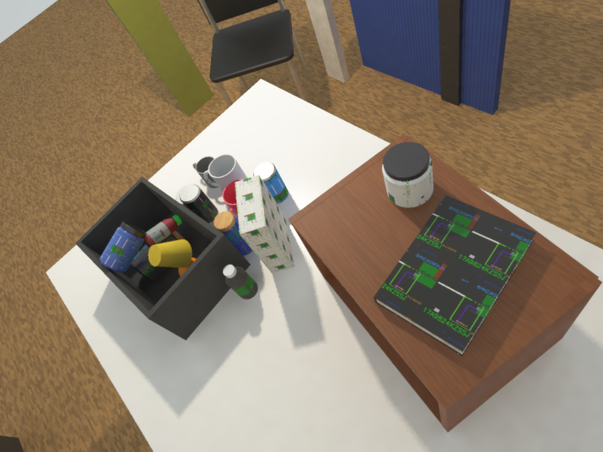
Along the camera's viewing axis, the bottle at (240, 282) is 104.7 cm out.
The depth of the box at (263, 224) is 95.9 cm.
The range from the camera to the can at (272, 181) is 116.9 cm.
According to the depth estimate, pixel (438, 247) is 70.7 cm from the camera.
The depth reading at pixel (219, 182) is 124.7 cm.
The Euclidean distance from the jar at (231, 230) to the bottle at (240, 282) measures 13.5 cm.
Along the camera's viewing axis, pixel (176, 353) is 109.7 cm out.
